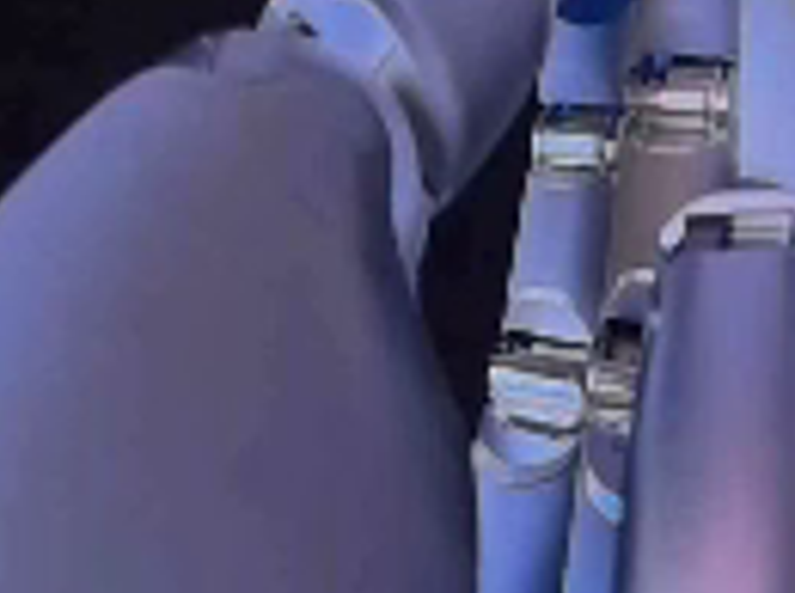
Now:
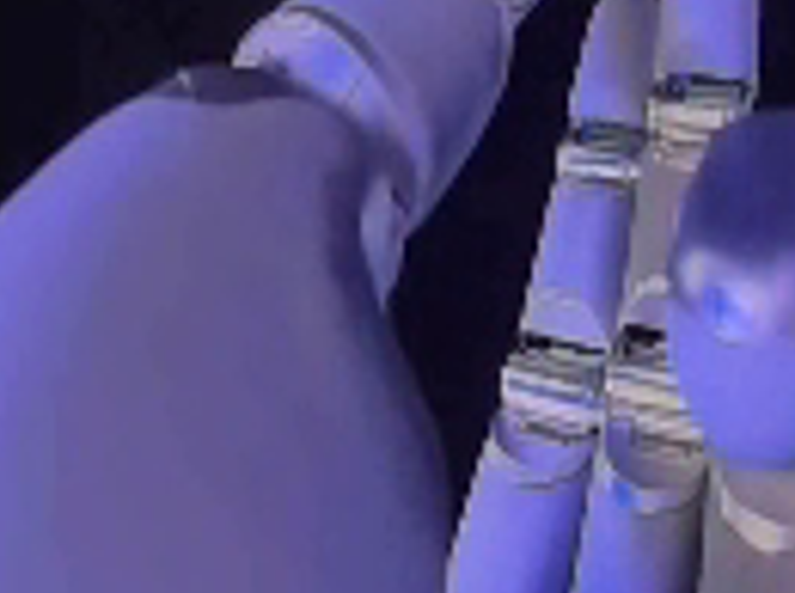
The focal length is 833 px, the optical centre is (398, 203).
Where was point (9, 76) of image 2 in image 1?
out of view
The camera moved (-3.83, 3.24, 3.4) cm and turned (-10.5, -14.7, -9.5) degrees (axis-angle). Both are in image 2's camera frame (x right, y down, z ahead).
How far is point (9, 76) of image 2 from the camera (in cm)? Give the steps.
Same point in image 1: out of view, so can't triangulate
Depth ~ 71.4 cm
